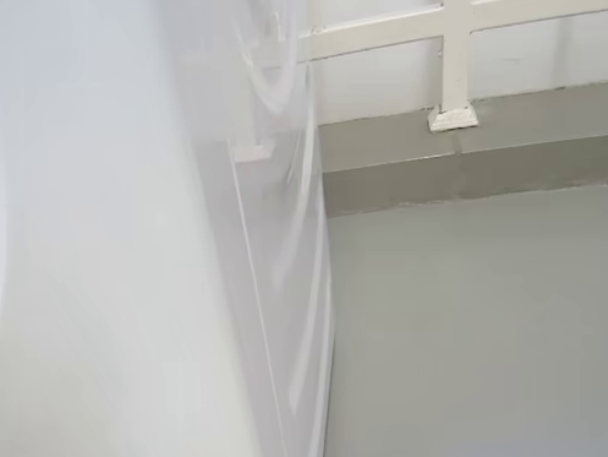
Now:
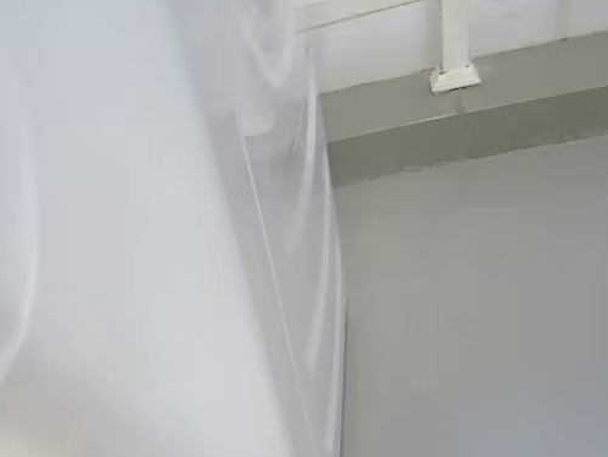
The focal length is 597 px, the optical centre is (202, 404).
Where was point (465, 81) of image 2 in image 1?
[463, 122]
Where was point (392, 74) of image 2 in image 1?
[390, 110]
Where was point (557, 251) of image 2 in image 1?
[547, 296]
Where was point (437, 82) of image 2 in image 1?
[435, 121]
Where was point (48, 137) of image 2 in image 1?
[23, 143]
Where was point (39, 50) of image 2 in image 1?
[18, 49]
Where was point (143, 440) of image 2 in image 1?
out of view
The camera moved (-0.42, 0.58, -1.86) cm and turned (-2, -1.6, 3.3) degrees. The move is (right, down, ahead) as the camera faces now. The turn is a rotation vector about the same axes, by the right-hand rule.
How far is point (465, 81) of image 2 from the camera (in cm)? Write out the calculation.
Match in image 1: (463, 122)
Lens distortion: small
With the camera's turn undone = (463, 122) rotated by (2, 1.6, -3.3) degrees = (470, 77)
Parallax in x = 470 - 465 = 5 px, too small to triangulate
Depth by eye: about 88.6 cm
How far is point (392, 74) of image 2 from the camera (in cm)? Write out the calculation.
Match in image 1: (390, 110)
Lens distortion: small
With the camera's turn undone = (390, 110) rotated by (2, 1.6, -3.3) degrees = (394, 70)
Parallax in y = 70 - 74 = -4 px, too small to triangulate
Depth by eye: about 95.9 cm
